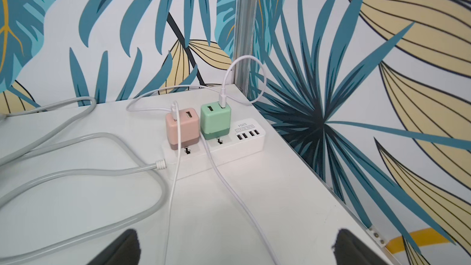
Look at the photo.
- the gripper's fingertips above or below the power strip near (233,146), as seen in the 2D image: below
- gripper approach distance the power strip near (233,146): 20.3 centimetres
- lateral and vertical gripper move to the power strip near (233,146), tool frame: 0.7 centimetres left, 8.0 centimetres down
